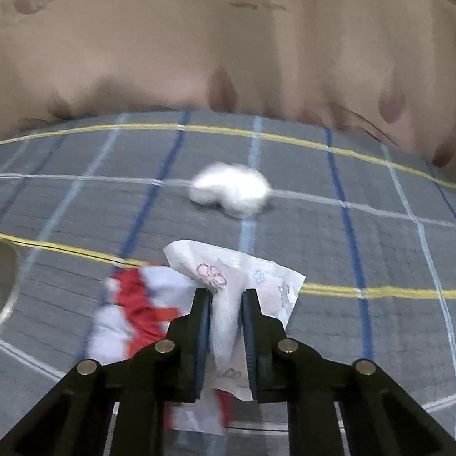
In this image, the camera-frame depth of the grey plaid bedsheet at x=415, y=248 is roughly 22.6 centimetres.
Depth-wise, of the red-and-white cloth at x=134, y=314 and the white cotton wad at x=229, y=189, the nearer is the red-and-white cloth.
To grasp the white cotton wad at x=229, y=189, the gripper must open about 4.6 centimetres.
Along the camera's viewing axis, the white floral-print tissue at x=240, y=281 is 12.8 centimetres out.
